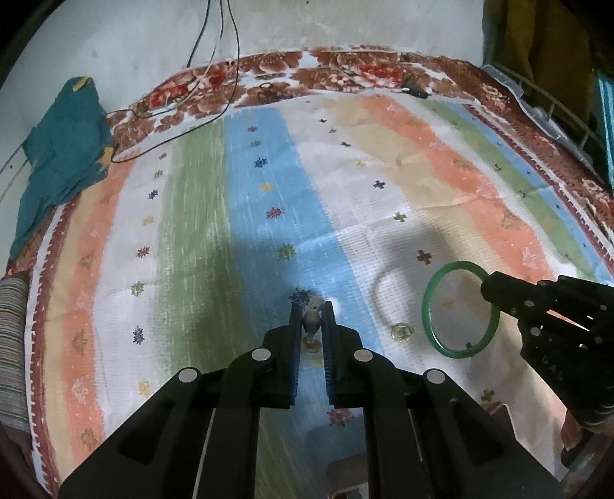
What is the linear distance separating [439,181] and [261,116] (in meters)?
0.38

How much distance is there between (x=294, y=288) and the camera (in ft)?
0.77

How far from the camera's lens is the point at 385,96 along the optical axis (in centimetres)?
50.1

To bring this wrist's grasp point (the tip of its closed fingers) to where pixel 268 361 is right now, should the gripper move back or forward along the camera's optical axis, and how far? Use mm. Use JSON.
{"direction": "back", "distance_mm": 57}

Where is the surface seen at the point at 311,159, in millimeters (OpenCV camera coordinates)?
(0, -145, 343)

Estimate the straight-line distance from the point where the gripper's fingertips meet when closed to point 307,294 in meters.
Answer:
0.10

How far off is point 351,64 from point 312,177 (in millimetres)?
569

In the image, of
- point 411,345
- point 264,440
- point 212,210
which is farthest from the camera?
point 212,210

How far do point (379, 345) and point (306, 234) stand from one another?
14.3 centimetres

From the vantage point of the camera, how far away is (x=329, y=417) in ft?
0.54

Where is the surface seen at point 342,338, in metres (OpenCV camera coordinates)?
(0.013, 0.035, 0.092)

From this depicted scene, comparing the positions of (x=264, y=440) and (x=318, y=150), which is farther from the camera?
(x=318, y=150)

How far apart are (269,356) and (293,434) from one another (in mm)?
142

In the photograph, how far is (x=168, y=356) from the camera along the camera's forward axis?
189 mm

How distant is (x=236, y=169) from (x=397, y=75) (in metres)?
0.64

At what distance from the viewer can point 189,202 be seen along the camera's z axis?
30.4 centimetres

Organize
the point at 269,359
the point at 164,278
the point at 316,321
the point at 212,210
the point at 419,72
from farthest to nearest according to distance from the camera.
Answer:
the point at 419,72 → the point at 212,210 → the point at 164,278 → the point at 316,321 → the point at 269,359

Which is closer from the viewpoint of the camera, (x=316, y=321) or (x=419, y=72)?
(x=316, y=321)

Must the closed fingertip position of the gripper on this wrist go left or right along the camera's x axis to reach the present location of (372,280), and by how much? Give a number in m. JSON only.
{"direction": "right", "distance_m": 0.063}

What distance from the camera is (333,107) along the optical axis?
0.46 m

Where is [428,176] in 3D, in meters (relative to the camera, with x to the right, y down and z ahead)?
(0.181, -0.118, 0.318)

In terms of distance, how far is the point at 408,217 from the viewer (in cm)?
27.2

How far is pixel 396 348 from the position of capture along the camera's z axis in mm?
196

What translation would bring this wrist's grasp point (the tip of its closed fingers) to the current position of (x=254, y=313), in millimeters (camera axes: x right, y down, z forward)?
(-55, 24, 91)

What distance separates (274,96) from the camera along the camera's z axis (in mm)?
507

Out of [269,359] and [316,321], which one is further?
[316,321]

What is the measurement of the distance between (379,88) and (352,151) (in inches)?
14.93
